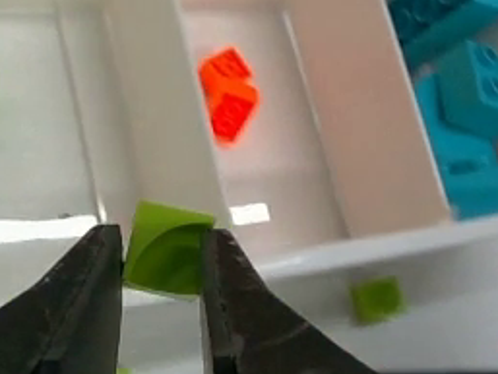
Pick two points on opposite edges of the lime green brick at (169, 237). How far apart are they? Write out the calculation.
True size ~ 1.7 cm
Edges: (160, 292), (175, 206)
Size in pixels = sqrt((175 - 160)**2 + (292 - 206)**2) = 87 px
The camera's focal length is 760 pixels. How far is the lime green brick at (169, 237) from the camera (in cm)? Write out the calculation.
Depth = focal length * true size / size in pixels = 760 * 1.7 / 87 = 14.9 cm
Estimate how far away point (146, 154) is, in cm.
29.2
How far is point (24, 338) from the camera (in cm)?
8.9
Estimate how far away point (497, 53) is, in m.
0.339
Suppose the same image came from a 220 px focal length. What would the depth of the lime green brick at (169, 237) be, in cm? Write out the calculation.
Depth = focal length * true size / size in pixels = 220 * 1.7 / 87 = 4.3 cm
